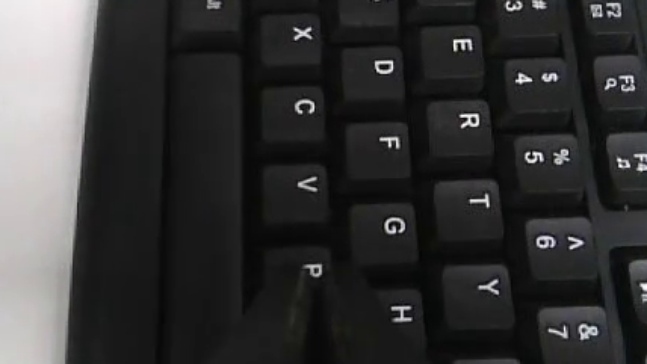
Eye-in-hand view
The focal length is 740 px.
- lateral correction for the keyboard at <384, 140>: right
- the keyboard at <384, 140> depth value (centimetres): 17
